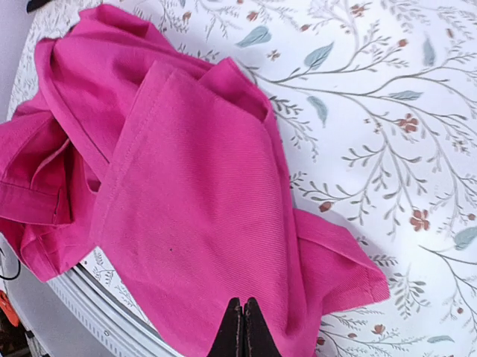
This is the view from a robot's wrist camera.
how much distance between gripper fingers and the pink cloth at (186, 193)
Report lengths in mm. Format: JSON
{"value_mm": 113}
